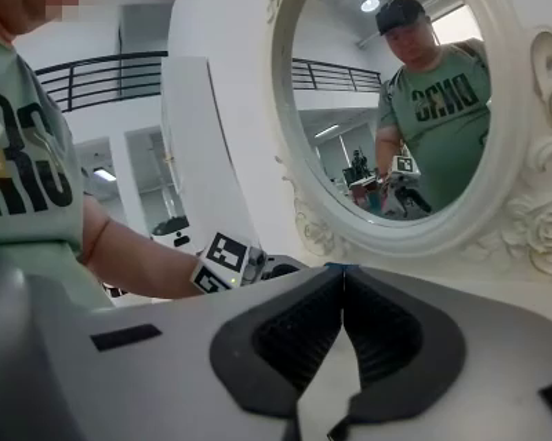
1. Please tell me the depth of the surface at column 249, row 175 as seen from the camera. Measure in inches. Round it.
It's about 37in away.
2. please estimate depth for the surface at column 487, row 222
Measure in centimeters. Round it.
Roughly 19cm from the viewpoint.
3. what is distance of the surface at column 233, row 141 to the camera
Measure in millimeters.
The depth is 991mm.
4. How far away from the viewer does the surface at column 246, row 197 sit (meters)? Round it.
Approximately 1.10m.
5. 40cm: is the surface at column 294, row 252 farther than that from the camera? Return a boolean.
true
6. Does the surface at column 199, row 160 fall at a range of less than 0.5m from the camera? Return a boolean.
false
